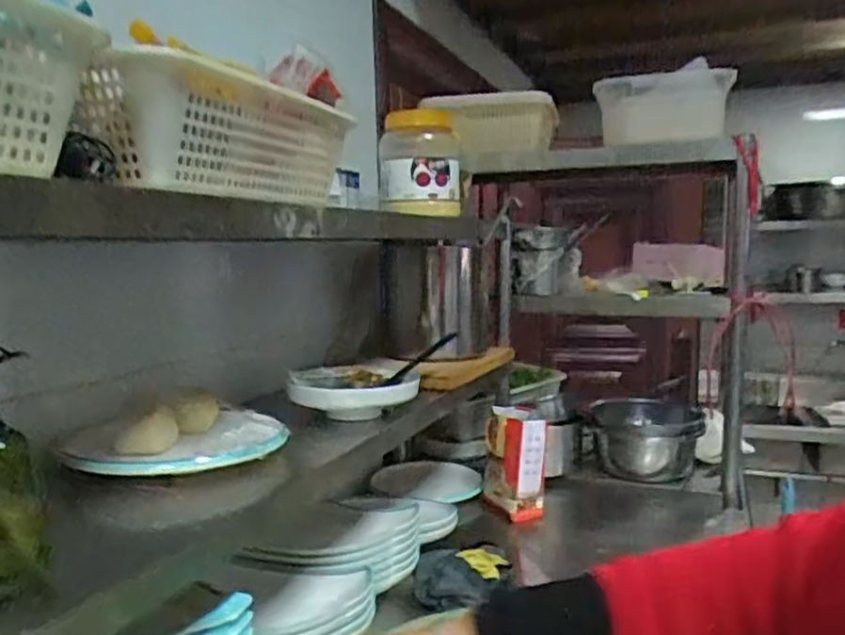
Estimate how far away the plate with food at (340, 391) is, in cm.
103.7
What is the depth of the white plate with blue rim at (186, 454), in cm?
81.6
